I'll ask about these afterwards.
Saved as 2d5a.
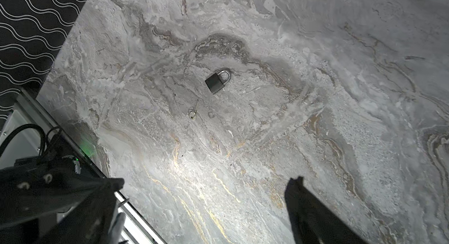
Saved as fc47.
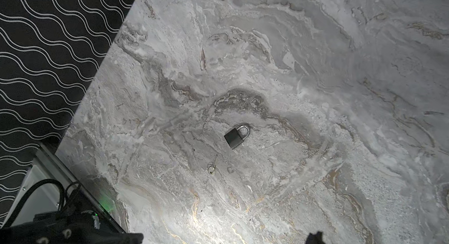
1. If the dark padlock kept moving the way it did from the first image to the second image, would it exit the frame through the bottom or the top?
the bottom
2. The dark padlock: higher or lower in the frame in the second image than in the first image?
lower
